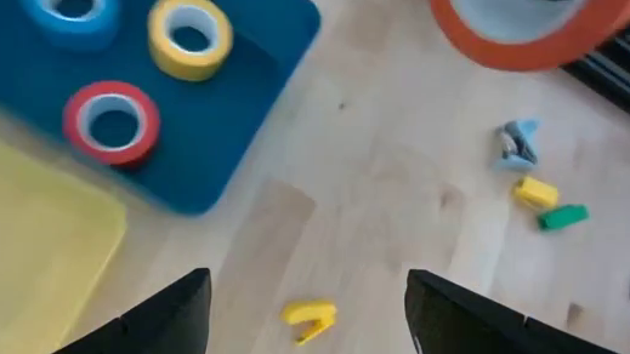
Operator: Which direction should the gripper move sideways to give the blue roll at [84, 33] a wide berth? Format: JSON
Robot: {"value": "right"}
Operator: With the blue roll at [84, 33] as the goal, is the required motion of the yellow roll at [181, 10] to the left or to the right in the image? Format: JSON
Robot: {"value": "left"}
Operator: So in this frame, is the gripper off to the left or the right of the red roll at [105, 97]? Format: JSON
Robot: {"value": "right"}
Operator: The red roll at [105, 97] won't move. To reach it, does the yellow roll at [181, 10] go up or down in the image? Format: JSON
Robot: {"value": "down"}
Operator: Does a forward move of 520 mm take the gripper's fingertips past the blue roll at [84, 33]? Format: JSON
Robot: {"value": true}
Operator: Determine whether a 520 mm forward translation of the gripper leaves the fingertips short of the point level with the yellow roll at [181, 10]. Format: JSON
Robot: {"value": false}
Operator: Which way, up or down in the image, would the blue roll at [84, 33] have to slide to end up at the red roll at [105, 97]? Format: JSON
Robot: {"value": "down"}
